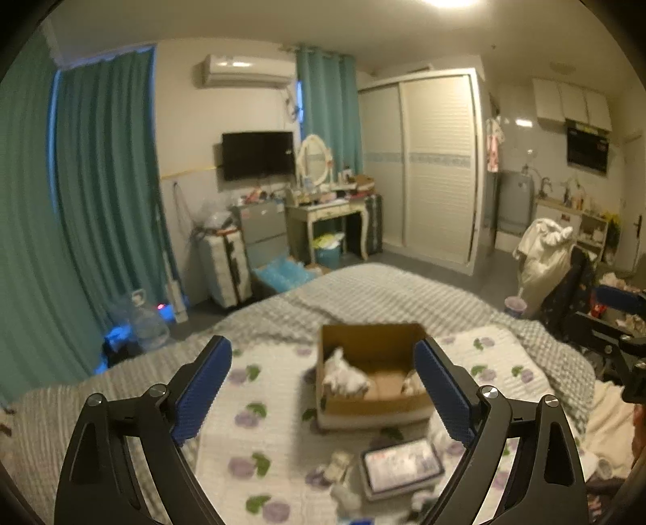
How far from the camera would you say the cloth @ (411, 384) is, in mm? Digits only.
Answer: 426
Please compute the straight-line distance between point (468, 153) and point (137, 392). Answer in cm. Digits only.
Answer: 262.3
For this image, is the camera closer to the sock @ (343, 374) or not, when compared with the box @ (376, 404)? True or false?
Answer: false
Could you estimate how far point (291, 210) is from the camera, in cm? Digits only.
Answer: 221.9
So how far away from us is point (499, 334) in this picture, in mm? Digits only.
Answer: 536
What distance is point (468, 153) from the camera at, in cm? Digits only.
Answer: 179.8
